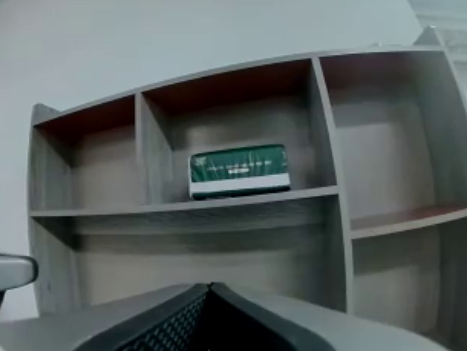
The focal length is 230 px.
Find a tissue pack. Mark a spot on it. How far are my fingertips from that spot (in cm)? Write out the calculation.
Where the fingertips would meet: pixel (199, 282), depth ≈ 10.7 cm
Tissue pack: pixel (238, 167), depth ≈ 36.5 cm
Ahead = object depth - fingertip depth = 36.5 - 10.7 = 25.8 cm
Right of the fingertips ≈ 4.6 cm
Down from the fingertips ≈ -6.2 cm
Total distance = √(ahead² + right² + down²) = √(25.8² + 4.6² + (-6.2)²) = 26.9 cm
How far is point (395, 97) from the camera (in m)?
0.404
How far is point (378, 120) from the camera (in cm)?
41.1
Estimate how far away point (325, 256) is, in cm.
39.8
